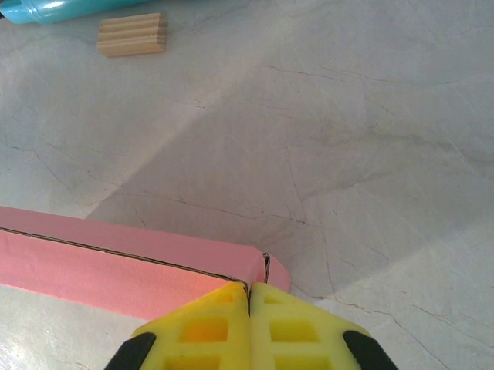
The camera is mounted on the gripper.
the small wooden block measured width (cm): 3.1
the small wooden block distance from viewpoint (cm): 25.9
